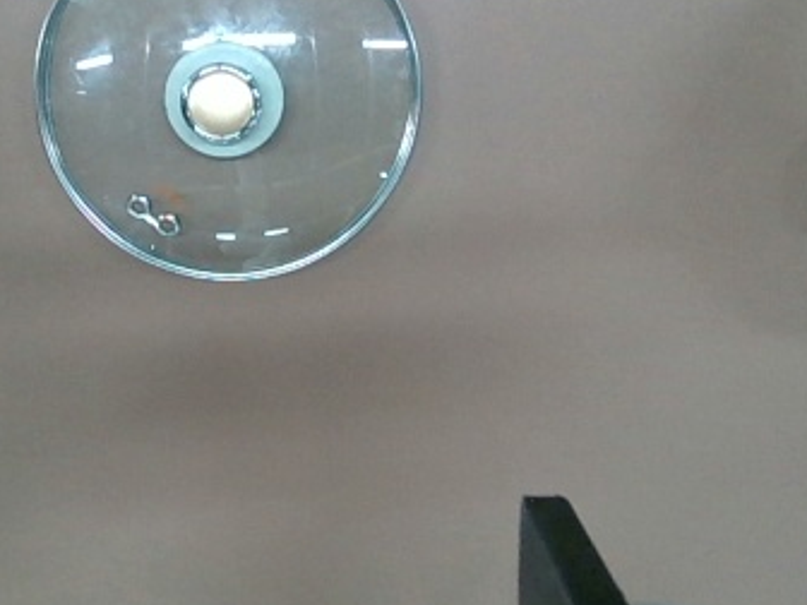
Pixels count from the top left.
Prompt: If I wanted my jaws lined up with the lid at (229, 73), how far would I slide sideways?
Response: 36 millimetres to the left

Prompt: In the gripper's frame of reference, is the lid at (229, 73) up or down from the jaws' axis, and how much?
Response: 83 millimetres up

